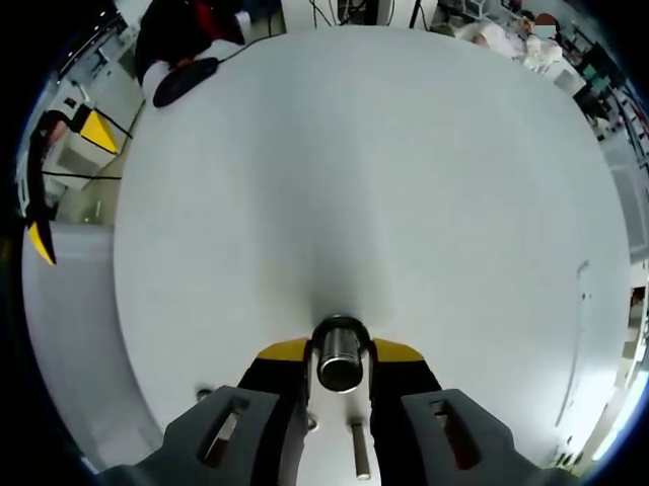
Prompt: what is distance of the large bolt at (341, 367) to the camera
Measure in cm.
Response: The depth of the large bolt at (341, 367) is 7.7 cm.

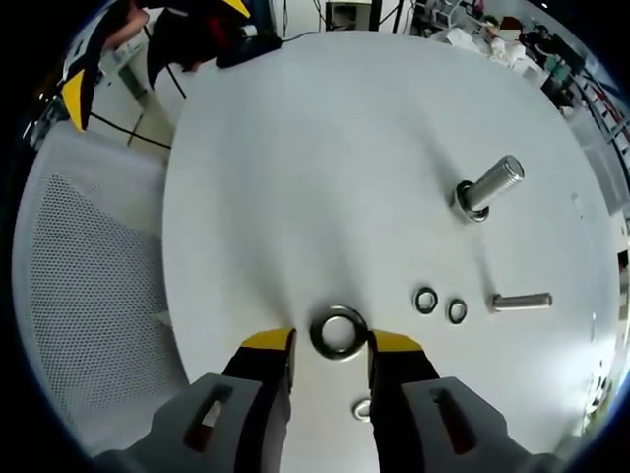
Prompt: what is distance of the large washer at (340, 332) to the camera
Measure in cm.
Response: The depth of the large washer at (340, 332) is 12.2 cm.

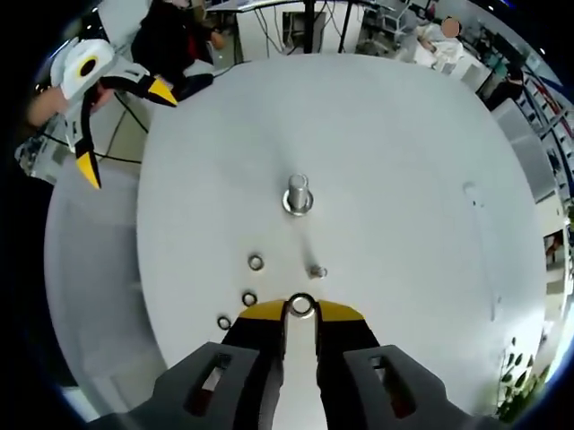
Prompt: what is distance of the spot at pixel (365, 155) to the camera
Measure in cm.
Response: The depth of the spot at pixel (365, 155) is 26.2 cm.

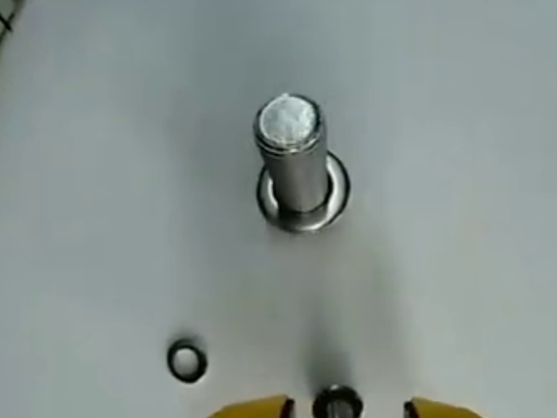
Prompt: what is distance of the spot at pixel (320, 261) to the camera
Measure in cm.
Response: The depth of the spot at pixel (320, 261) is 14.6 cm.

